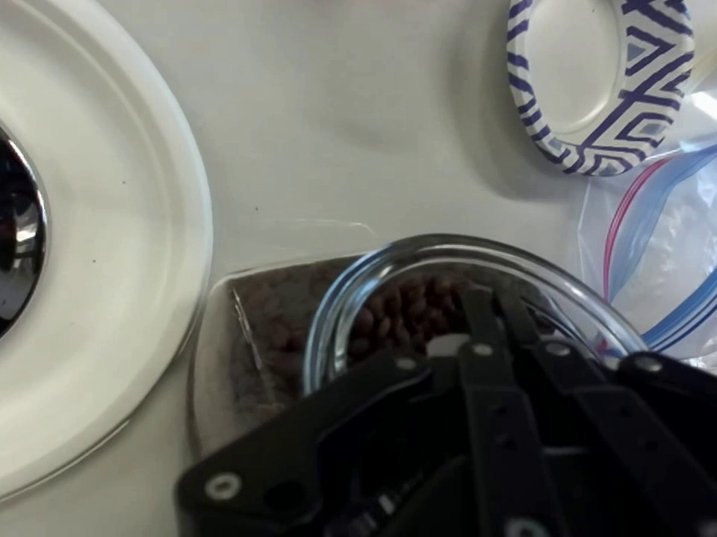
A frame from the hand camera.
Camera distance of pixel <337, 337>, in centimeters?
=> 16.9
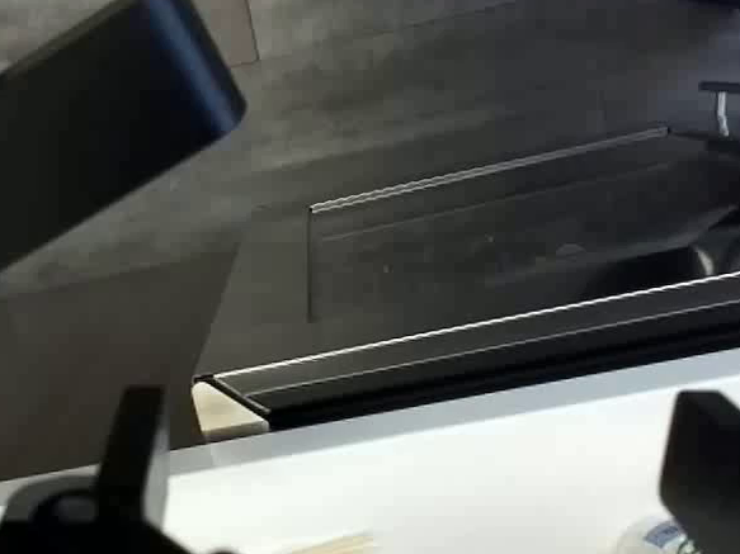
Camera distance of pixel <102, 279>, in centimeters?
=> 125.8
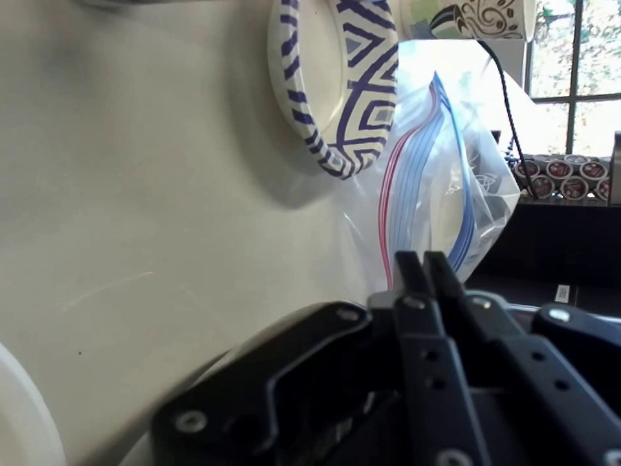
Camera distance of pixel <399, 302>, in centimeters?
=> 12.7
